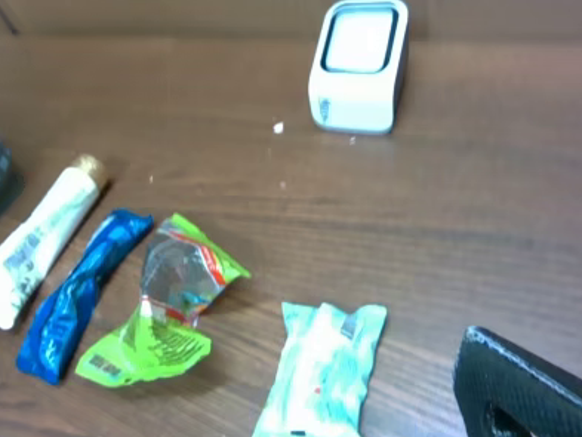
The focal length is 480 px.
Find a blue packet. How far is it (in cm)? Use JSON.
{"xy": [62, 317], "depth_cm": 46.4}
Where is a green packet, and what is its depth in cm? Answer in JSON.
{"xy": [147, 353], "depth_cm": 39.9}
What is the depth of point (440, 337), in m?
0.37
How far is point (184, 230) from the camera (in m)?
0.47
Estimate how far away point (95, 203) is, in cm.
59.2
